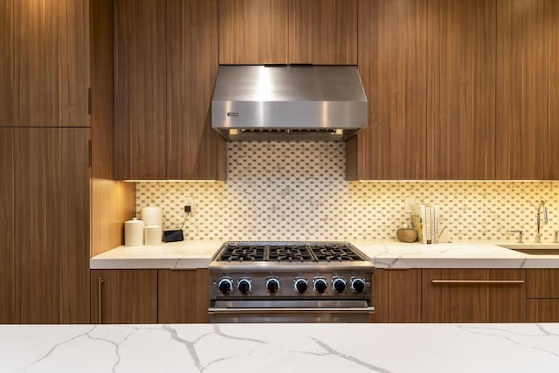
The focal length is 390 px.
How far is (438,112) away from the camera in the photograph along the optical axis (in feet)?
8.29

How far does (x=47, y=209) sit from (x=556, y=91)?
3171 millimetres

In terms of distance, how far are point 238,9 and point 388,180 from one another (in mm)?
1463

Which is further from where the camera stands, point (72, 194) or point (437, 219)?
point (437, 219)

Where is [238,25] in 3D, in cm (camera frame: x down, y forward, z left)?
(-103, 252, 26)

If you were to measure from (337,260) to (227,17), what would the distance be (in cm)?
167

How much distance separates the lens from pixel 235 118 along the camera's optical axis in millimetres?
2293

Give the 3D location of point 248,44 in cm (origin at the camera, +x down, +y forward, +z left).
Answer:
(-92, 253, 20)

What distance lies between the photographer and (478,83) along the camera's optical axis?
99.3 inches

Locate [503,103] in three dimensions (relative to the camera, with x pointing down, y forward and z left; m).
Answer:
(-0.53, 2.52, -1.44)

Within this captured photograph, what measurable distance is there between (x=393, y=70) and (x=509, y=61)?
0.75 metres

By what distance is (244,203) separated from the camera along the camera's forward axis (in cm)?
290

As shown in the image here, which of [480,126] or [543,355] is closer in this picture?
[543,355]

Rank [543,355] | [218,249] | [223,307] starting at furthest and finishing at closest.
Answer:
[218,249]
[223,307]
[543,355]

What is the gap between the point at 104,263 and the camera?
7.17ft

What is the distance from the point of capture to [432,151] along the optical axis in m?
2.53

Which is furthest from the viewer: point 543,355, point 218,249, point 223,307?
point 218,249

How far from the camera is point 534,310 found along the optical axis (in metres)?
2.23

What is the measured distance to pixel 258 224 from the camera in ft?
9.52

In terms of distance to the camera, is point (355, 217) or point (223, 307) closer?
point (223, 307)

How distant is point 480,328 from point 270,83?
1.82m

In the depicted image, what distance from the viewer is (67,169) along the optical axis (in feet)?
7.17

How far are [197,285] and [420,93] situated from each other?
1.81m
